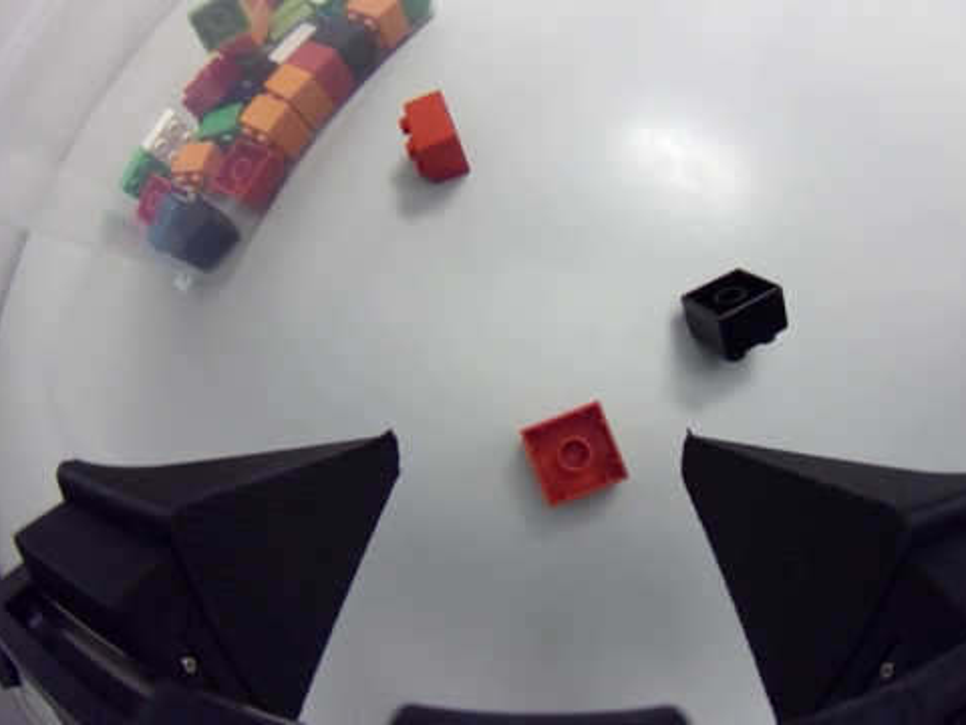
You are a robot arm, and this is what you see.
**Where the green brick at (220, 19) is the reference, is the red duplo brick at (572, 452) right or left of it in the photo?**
Right

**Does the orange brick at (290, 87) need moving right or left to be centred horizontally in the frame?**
Right

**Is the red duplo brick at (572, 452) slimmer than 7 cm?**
Yes

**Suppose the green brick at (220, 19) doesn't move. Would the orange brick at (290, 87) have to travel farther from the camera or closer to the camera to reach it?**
Closer

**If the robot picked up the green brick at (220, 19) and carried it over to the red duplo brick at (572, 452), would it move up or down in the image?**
Down

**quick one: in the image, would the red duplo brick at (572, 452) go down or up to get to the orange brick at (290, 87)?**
Up

